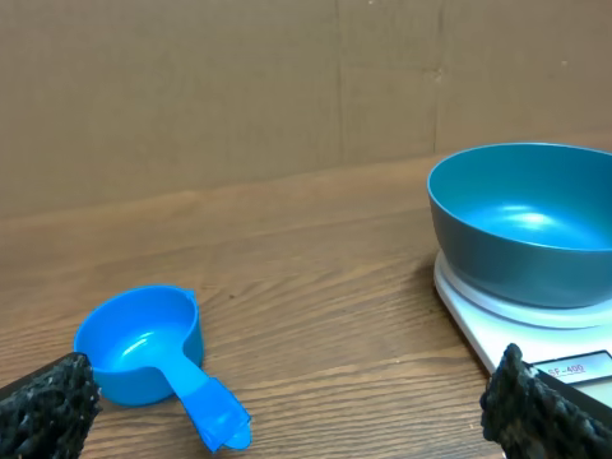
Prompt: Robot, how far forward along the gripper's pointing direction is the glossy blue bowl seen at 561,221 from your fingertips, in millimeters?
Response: 253

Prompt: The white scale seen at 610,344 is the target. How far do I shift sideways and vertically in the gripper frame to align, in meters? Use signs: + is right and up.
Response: [+0.205, -0.114]

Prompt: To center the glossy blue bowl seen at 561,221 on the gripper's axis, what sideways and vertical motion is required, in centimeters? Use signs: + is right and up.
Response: [+22.6, -7.7]

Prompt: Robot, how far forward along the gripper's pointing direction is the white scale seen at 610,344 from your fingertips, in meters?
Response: 0.139

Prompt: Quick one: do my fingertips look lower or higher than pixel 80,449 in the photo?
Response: higher

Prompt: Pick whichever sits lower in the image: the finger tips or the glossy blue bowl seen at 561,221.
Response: the finger tips

